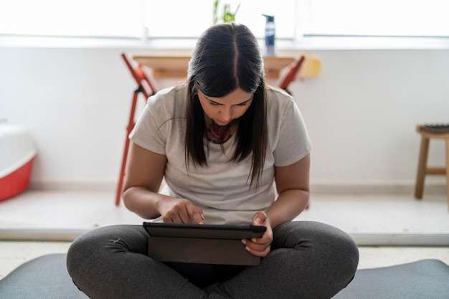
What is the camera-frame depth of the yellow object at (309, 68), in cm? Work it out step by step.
Edge pixels: (300, 69), (321, 69)
True size across the view ~ 11.8 cm
Apparent size = 321 - 300 = 21 px
Focal length ~ 420 px
Distance from the camera = focal length * true size / apparent size = 420 * 11.8 / 21 = 236.0 cm
